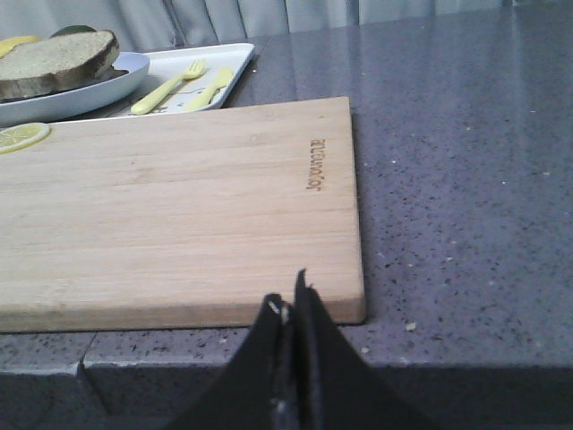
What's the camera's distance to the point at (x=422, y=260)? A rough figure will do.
9 inches.
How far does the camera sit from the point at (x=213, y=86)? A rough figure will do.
19 inches.
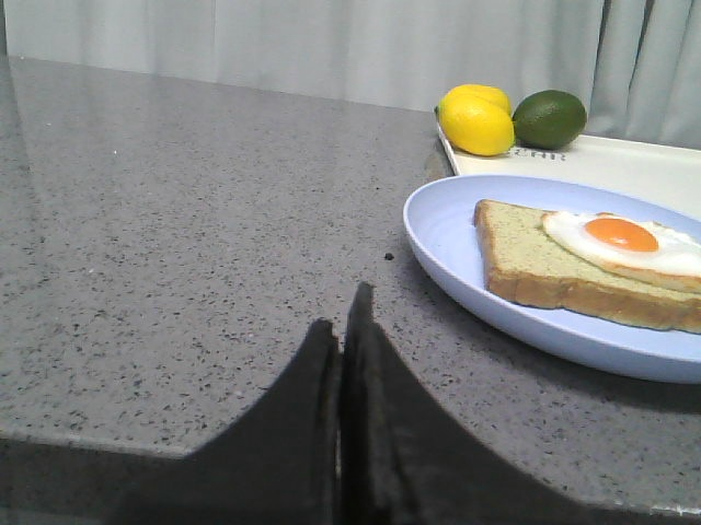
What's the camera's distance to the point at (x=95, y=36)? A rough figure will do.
29 inches.
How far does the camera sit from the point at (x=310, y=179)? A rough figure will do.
18 inches.
